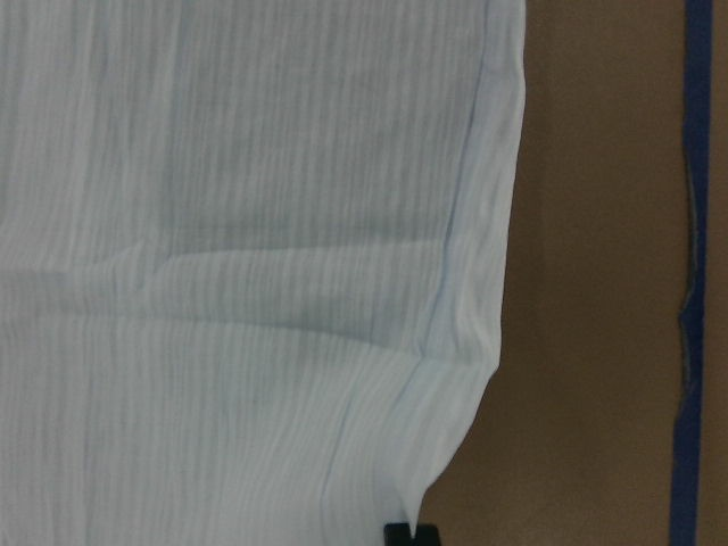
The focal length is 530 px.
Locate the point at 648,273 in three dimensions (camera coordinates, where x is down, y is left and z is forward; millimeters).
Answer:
(1, -106, 197)

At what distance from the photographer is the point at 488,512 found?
0.204 m

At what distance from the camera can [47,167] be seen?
0.695ft

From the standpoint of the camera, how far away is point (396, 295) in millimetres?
204

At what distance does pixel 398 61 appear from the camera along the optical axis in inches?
7.94

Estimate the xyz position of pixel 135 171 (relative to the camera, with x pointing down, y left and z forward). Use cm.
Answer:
(-4.0, 9.1, 21.0)

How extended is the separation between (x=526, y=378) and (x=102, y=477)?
0.175 m

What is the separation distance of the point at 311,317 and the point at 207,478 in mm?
77

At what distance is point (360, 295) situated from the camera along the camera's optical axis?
20.5 cm

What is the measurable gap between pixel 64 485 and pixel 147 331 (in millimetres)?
74

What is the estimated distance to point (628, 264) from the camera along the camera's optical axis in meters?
0.198

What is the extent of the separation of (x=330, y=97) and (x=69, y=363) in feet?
0.492

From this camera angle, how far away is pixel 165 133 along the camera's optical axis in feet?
0.684

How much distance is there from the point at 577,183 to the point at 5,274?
230 mm

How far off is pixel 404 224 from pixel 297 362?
0.224ft

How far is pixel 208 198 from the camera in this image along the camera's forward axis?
208 mm

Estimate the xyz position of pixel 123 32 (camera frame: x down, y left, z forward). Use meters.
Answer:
(-0.095, 0.096, 0.208)

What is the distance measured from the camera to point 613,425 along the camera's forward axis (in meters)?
0.200
